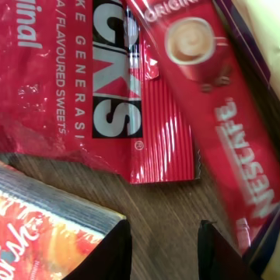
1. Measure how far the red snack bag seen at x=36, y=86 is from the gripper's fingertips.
6.9 centimetres
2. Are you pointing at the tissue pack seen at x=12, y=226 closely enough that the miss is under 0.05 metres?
no
